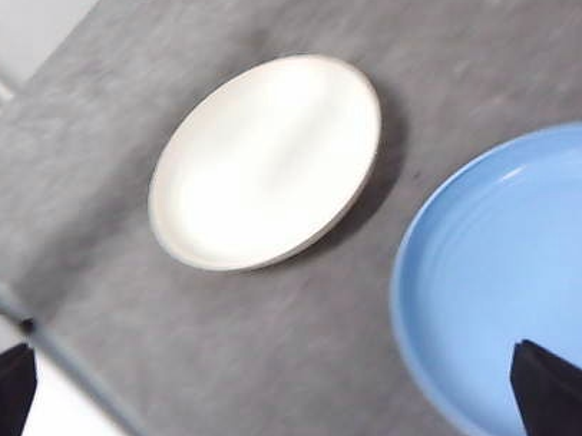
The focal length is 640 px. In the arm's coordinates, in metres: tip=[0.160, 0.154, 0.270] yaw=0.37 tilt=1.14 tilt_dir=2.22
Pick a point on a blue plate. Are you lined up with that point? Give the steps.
Blue plate: pixel (578, 281)
Where the gripper would land, going straight down: below the picture
Error right in the picture ≈ 0.050 m
Error up in the picture ≈ 0.139 m
Picture right, in the arm's axes = (cos(yaw), sin(yaw)) = (cos(0.37), sin(0.37)) = (0.932, 0.362)
Picture up, in the arm's axes = (-sin(yaw), cos(yaw)) = (-0.362, 0.932)
Move = error right × picture right + error up × picture up = 0.050 × (0.932, 0.362) + 0.139 × (-0.362, 0.932) = (-0.004, 0.148) m
Target = tip + move = (0.160, 0.154) + (-0.004, 0.148) = (0.156, 0.302) m
Distance to move = √((-0.004)² + 0.148²) = 0.148 m
Lined up (within 0.02 m)? 0.148 ≥ 0.02, so no
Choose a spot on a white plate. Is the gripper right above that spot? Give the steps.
White plate: pixel (265, 159)
Where the gripper would land, going straight down: below the picture
Error right in the picture ≈ -0.141 m
Error up in the picture ≈ 0.308 m
Picture right, in the arm's axes = (cos(yaw), sin(yaw)) = (cos(0.37), sin(0.37)) = (0.932, 0.362)
Picture up, in the arm's axes = (-sin(yaw), cos(yaw)) = (-0.362, 0.932)
Move = error right × picture right + error up × picture up = -0.141 × (0.932, 0.362) + 0.308 × (-0.362, 0.932) = (-0.243, 0.236) m
Target = tip + move = (0.160, 0.154) + (-0.243, 0.236) = (-0.083, 0.390) m
Distance to move = √((-0.243)² + 0.236²) = 0.339 m
Lined up (within 0.02 m)? 0.339 ≥ 0.02, so no
